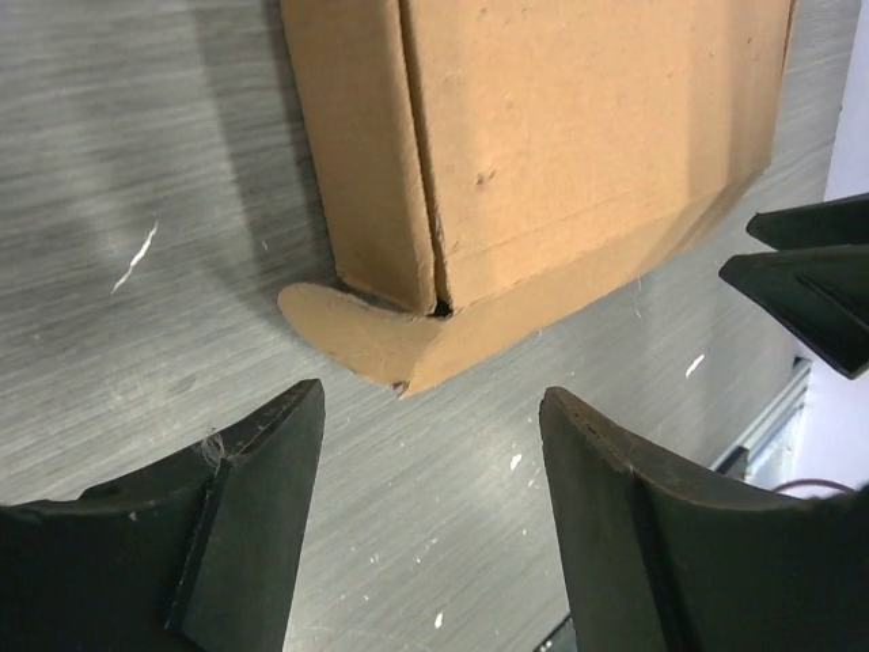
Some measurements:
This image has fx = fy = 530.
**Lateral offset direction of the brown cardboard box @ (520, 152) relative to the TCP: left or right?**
right

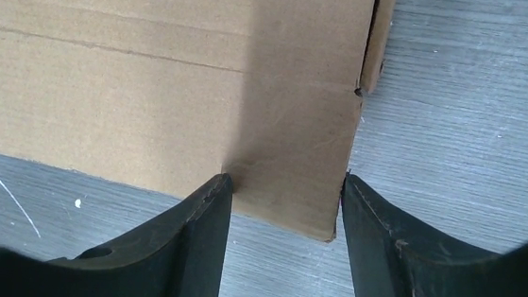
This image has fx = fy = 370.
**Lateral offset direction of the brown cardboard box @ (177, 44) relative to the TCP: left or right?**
left

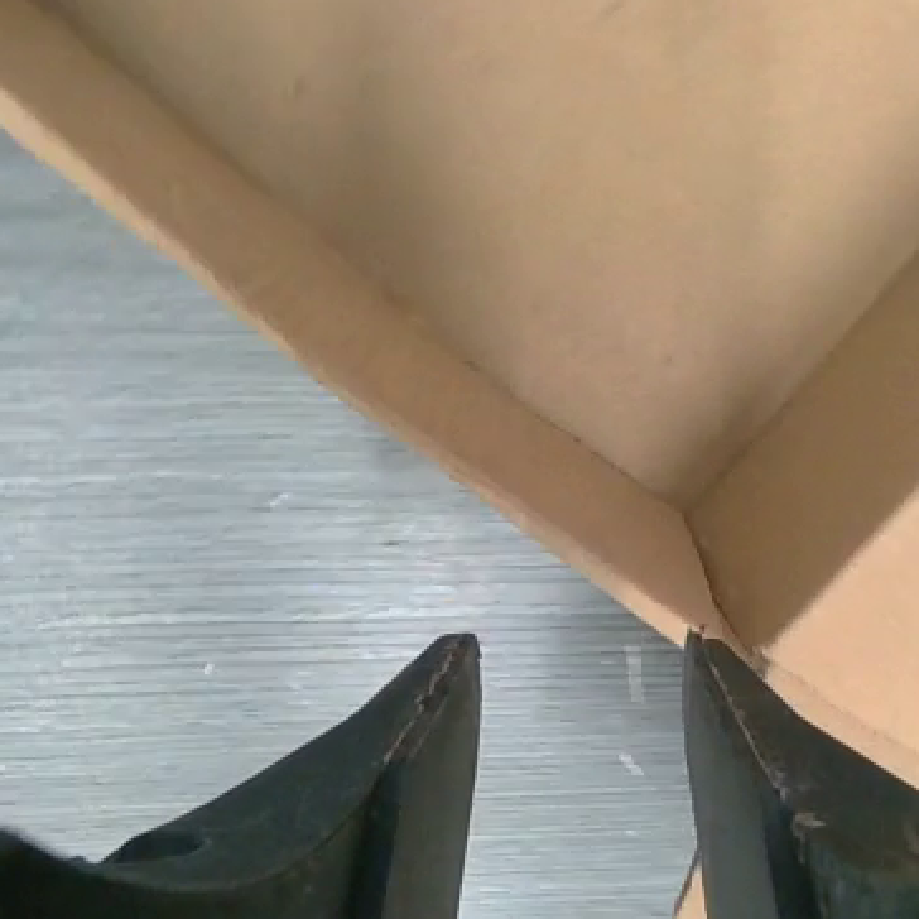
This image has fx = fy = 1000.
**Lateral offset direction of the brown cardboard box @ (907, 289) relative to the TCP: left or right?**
right

